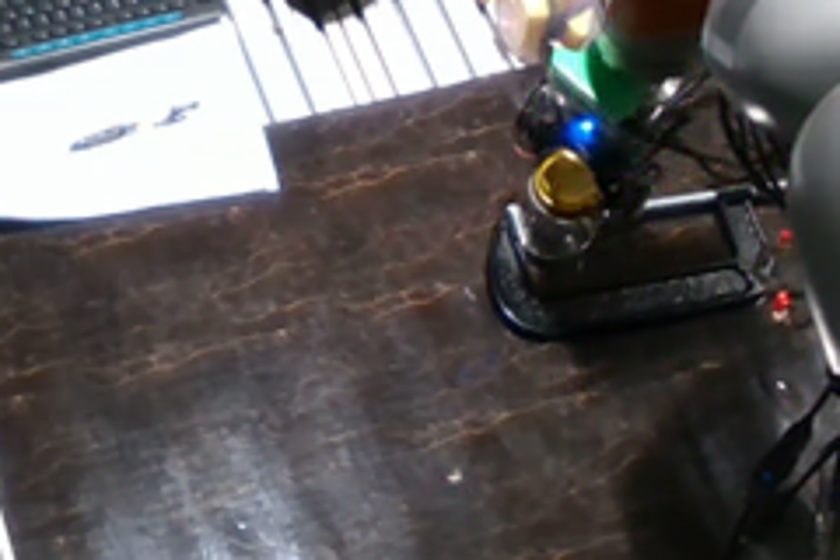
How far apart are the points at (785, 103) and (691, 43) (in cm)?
24.9
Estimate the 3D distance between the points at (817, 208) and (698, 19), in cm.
38.1
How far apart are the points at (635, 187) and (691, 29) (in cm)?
24.2
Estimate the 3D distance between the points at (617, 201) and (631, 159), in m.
0.054
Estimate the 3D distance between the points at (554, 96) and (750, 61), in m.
0.455
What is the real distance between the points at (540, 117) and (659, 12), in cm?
30.9
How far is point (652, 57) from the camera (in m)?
1.269
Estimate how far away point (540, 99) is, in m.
1.471
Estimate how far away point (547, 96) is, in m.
1.468
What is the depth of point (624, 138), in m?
1.402
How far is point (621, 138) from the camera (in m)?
1.401
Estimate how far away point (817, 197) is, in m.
0.870
